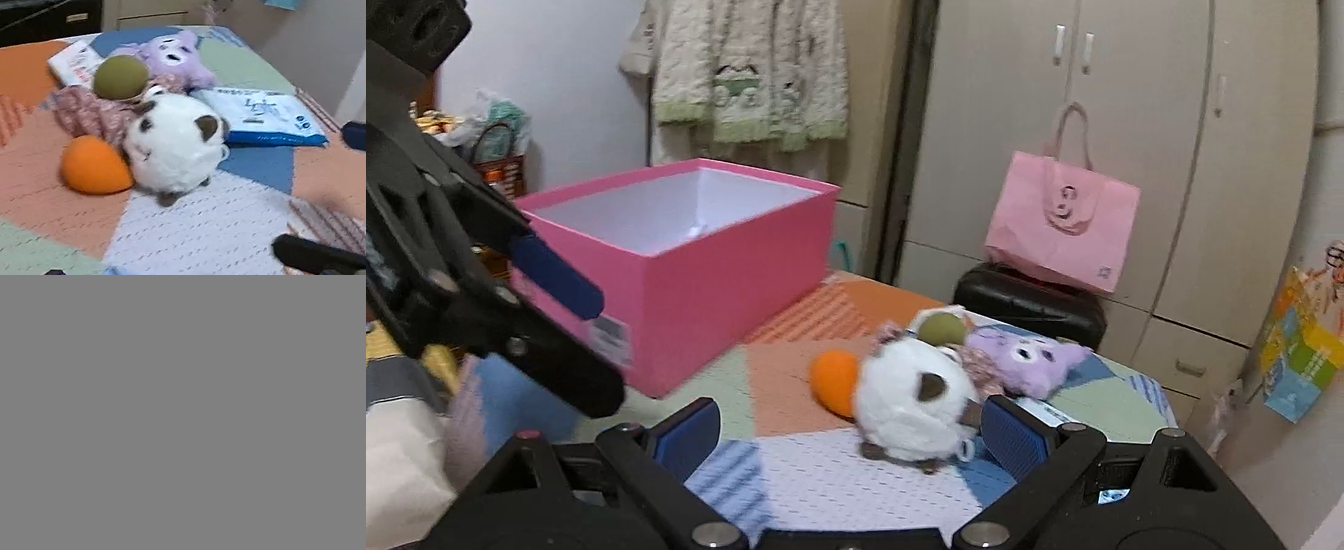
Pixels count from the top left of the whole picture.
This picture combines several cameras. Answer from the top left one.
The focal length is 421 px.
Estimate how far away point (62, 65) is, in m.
0.385
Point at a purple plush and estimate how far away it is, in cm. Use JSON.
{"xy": [172, 58], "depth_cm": 40.3}
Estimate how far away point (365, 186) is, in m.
0.382
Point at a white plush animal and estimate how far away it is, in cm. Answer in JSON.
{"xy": [175, 151], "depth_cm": 28.4}
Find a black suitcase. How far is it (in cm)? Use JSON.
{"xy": [28, 10], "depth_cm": 83.6}
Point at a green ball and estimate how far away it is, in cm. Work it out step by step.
Location: (119, 77)
Edge pixels: (121, 55), (121, 100)
Apparent span = 100 − 55 = 45 px
Real span ≈ 3.8 cm
Depth = focal length × real span ÷ apparent span = 421 × 3.8 ÷ 45 = 35.6 cm
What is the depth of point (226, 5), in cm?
132.0
